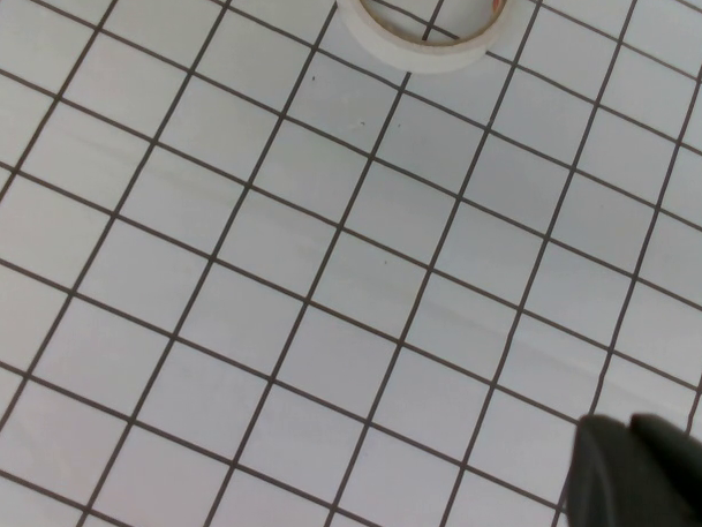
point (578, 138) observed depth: 36.7 cm
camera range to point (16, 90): 32.4 cm
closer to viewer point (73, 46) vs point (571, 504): point (571, 504)
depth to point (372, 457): 32.0 cm
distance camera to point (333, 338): 32.7 cm
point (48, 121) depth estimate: 32.4 cm
